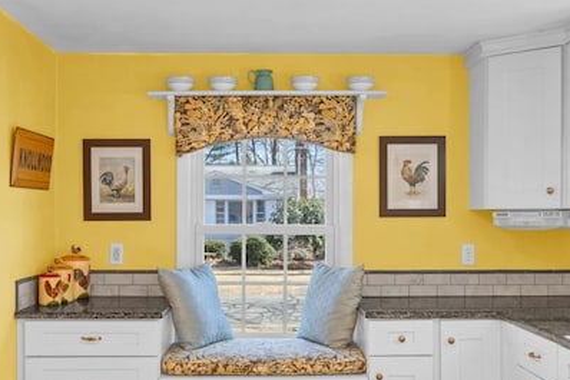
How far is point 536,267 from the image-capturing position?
3874mm

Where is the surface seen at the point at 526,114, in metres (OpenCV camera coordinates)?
(1.21, -0.38, 3.49)

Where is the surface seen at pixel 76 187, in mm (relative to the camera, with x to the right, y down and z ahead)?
(-1163, -16, 3817)

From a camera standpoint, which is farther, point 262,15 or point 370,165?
point 370,165

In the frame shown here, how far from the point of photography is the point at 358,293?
3473mm

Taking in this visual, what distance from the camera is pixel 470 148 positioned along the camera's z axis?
150 inches

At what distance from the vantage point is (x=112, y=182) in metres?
3.82

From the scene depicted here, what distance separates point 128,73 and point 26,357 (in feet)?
5.29

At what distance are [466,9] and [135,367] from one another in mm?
2214

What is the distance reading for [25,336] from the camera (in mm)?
3171

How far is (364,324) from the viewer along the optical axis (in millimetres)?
3351

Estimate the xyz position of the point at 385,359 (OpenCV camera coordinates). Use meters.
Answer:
(0.48, 0.81, 3.27)

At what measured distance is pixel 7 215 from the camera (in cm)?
306

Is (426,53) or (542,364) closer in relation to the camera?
(542,364)

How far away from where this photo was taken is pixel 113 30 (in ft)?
11.0

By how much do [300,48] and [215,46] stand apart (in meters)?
0.45

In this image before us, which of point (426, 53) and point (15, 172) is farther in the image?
point (426, 53)

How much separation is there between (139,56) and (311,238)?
1407 millimetres

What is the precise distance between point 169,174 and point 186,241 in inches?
15.3

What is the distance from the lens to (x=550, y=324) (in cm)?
291

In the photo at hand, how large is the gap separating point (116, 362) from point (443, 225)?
6.26ft
